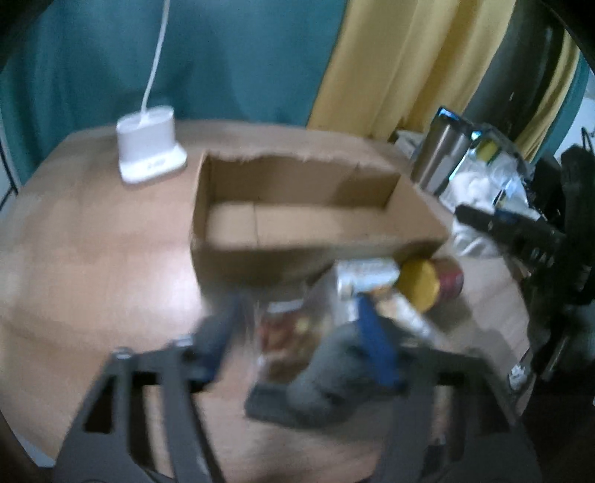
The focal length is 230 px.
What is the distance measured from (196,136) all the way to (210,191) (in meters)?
0.20

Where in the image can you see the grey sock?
(327, 383)

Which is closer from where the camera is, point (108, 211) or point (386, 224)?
point (108, 211)

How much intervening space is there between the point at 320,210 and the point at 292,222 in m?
0.05

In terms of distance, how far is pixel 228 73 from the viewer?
0.33 meters

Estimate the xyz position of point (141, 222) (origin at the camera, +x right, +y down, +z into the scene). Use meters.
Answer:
(-0.177, -0.022, 0.214)

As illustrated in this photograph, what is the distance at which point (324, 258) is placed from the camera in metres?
0.18

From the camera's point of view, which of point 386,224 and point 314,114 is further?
point 314,114

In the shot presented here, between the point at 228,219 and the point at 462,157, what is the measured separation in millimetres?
423

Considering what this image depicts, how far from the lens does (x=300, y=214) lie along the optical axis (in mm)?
275

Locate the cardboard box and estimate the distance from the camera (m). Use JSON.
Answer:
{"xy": [298, 223], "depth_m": 0.265}

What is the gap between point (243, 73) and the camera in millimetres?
342

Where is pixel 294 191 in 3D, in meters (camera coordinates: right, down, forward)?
(-0.003, -0.059, 0.269)

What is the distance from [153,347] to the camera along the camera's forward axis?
0.469ft

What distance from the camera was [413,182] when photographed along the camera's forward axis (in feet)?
1.38

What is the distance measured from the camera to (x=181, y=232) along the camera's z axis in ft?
0.73

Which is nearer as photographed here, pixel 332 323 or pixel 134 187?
pixel 332 323

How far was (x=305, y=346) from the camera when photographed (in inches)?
6.14

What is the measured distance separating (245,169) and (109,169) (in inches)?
9.44
